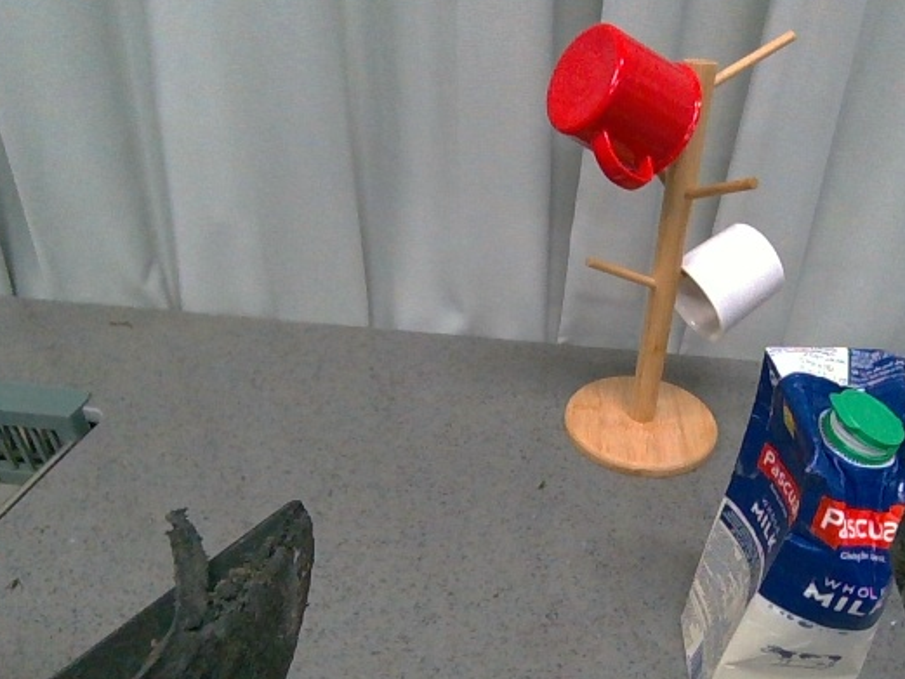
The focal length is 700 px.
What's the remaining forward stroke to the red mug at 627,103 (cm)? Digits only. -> 35.4
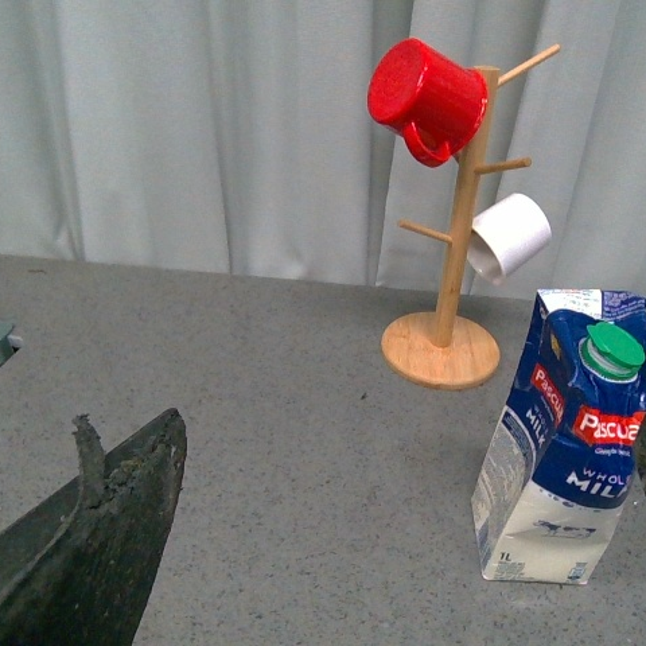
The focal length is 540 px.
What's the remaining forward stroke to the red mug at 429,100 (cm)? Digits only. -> 35.4
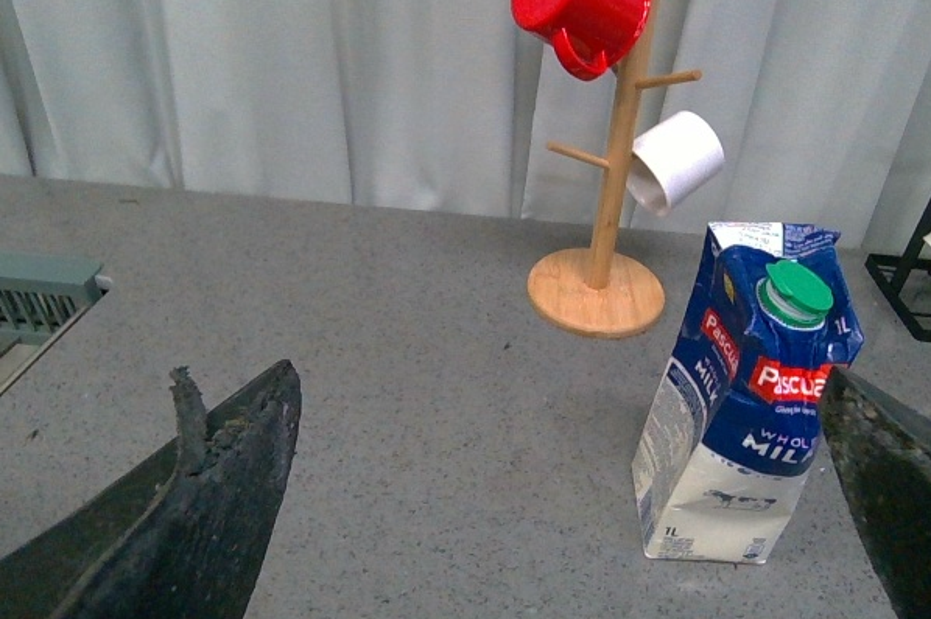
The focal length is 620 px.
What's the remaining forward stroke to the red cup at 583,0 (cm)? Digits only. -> 35.2
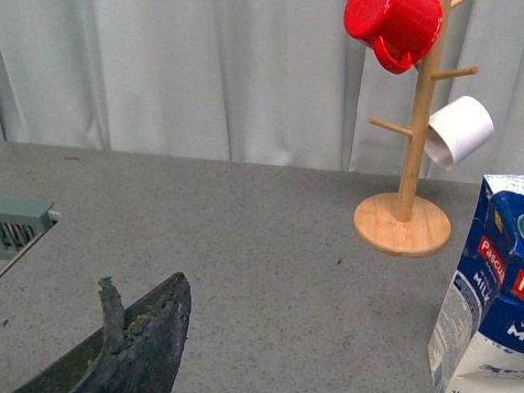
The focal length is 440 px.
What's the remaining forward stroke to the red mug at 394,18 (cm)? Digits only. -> 35.2
